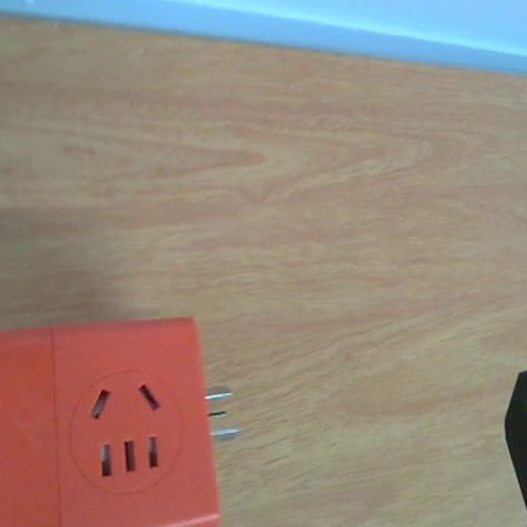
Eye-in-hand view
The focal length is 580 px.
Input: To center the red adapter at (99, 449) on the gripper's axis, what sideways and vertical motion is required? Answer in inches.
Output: 1.5in left, 2.1in down
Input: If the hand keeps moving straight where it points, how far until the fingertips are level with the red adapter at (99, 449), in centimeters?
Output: 3.3cm
